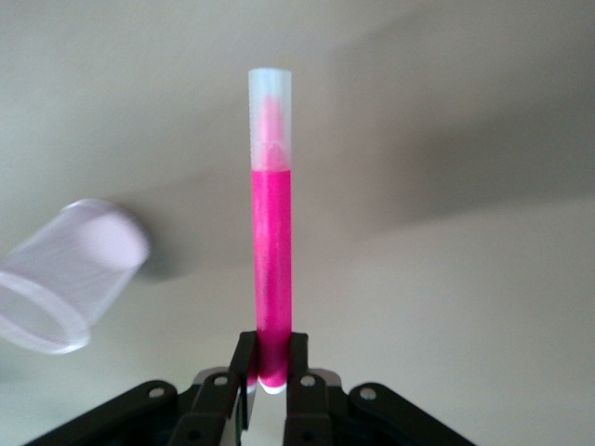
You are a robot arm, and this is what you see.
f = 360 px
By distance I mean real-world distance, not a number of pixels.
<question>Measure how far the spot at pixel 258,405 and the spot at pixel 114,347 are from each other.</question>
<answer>Just about 20cm.</answer>
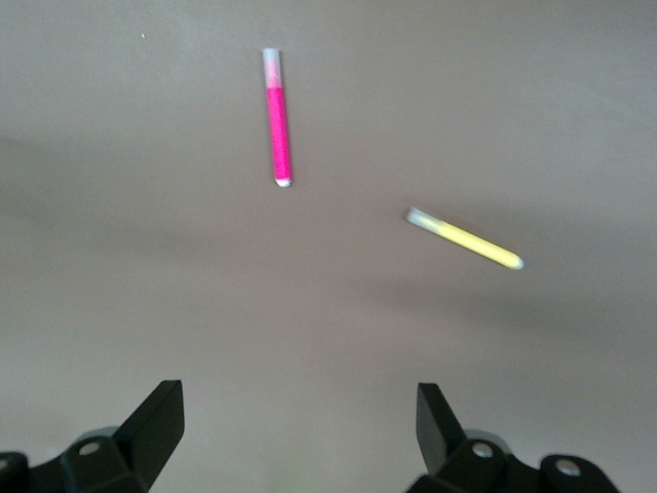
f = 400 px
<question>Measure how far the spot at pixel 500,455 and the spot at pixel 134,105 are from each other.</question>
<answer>Just about 44cm.</answer>
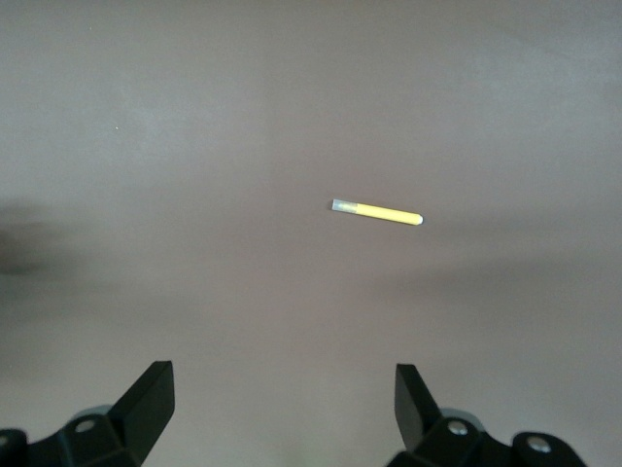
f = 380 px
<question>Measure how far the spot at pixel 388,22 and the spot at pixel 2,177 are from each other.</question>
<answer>Just about 59cm.</answer>
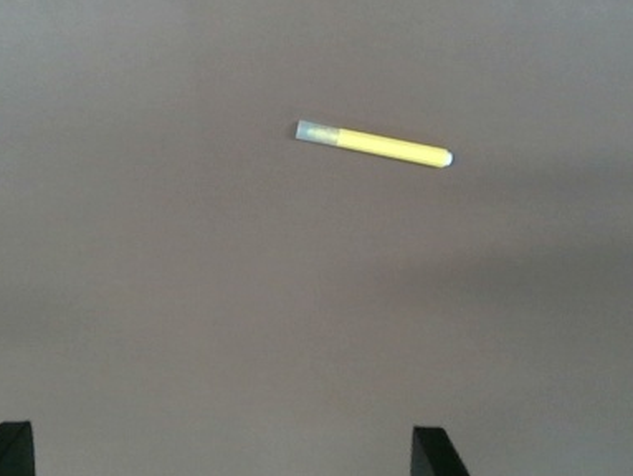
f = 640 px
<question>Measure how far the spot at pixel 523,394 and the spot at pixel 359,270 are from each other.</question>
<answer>Just about 20cm.</answer>
